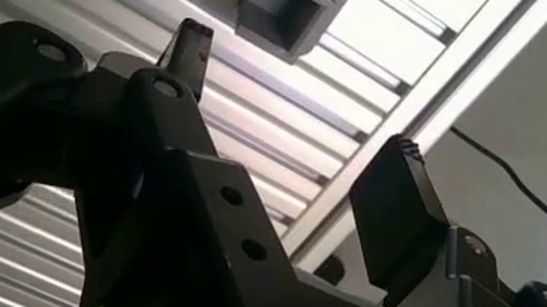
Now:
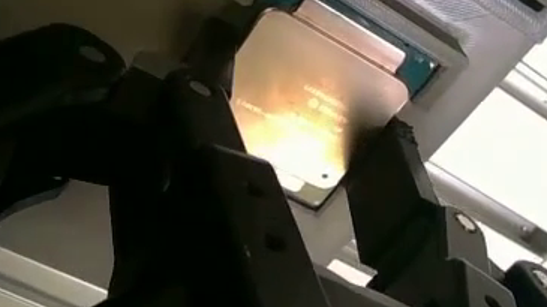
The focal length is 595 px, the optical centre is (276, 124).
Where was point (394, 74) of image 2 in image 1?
out of view
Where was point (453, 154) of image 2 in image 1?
out of view
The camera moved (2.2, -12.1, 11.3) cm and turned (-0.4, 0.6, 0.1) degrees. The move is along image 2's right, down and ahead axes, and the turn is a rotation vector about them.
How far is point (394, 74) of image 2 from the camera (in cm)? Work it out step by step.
Match in image 1: out of view, so can't triangulate
Depth: about 14.6 cm
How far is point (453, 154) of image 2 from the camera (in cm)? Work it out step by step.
Match in image 1: out of view, so can't triangulate
Depth: about 17.9 cm
